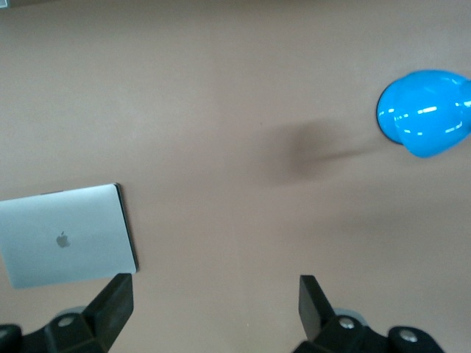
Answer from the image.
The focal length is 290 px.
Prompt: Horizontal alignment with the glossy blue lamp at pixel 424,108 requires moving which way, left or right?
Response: Right

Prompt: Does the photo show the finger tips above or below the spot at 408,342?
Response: Above

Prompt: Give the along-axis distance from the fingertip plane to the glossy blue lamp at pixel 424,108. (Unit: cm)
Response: 21 cm

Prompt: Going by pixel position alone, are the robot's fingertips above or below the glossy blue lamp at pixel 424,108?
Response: Below

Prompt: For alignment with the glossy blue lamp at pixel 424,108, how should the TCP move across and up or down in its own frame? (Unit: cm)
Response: Right 25 cm; up 12 cm

